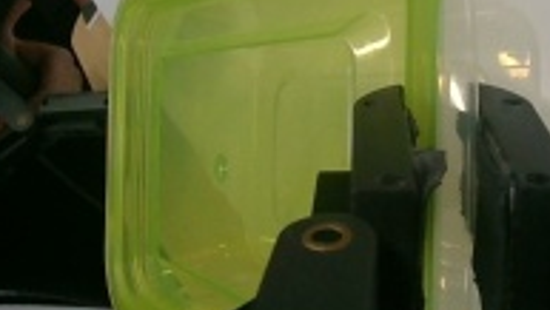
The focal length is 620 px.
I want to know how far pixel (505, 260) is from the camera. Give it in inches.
3.0 in
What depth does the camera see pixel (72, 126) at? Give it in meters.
0.272 m
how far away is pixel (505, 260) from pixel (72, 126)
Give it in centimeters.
22.7 cm
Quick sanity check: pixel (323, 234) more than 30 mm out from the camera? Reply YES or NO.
YES
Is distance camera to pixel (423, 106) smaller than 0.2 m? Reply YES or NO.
YES
